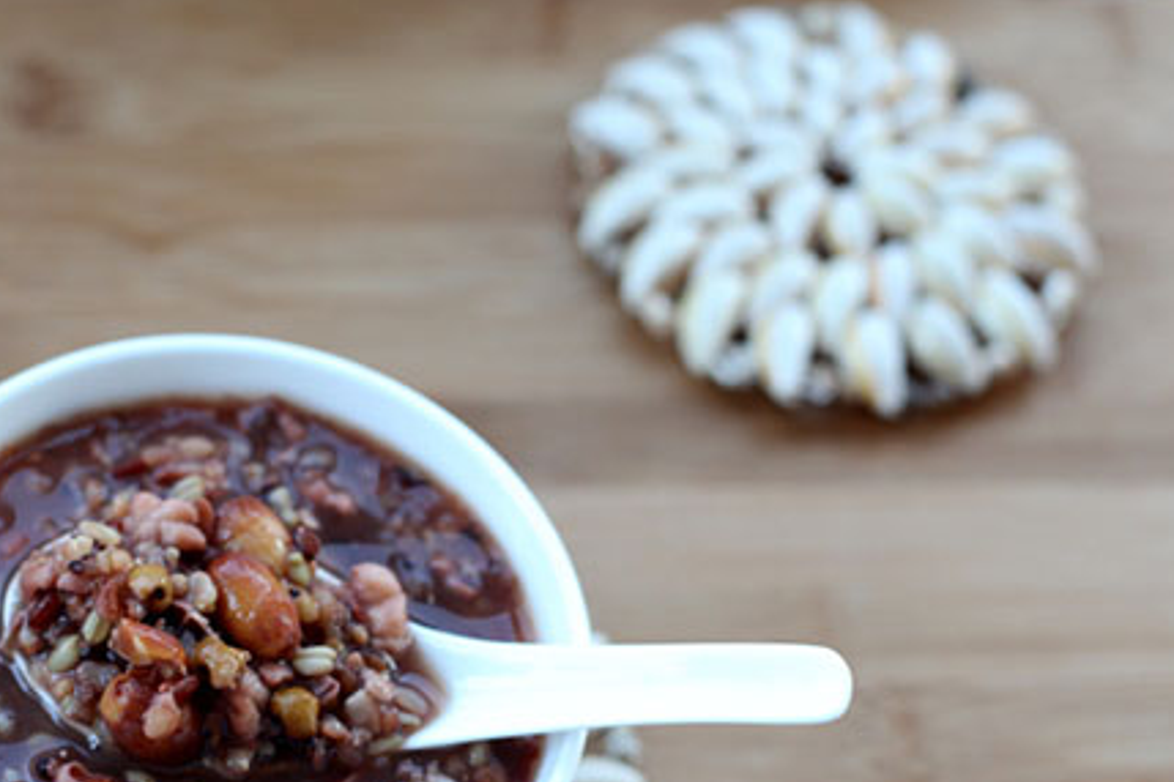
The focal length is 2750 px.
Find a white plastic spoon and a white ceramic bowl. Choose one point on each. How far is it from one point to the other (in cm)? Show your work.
White plastic spoon: pixel (595, 684), depth ≈ 42.4 cm
White ceramic bowl: pixel (201, 378), depth ≈ 45.1 cm
Difference in the image plane ≈ 8.0 cm
Depth difference = 45.1 - 42.4 = 2.7 cm
Straight-line distance = sqrt(difference in the image plane^2 + depth difference^2) = sqrt(8.0^2 + 2.7^2) = 8.4 cm
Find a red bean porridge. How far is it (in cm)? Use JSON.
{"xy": [201, 679], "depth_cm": 40.7}
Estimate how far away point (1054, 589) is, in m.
0.527
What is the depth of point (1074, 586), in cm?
52.8
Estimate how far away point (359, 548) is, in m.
0.442
